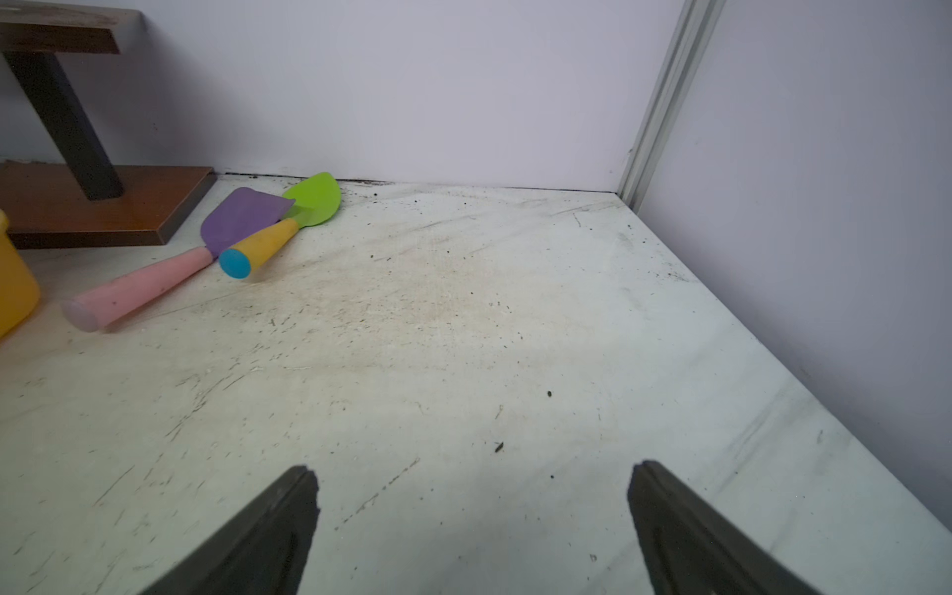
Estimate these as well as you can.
For the purple shovel at pixel (247, 216), what's the left/right correction for the gripper? Give it in centimeters.
24.5 to the left
Robot, how far are your fingertips from the green shovel at pixel (315, 198)? Give it in centimeters. Just the number.
41.1
60 cm forward along the gripper axis — would that still leave it short of the purple shovel at pixel (247, 216)? True or false?
false
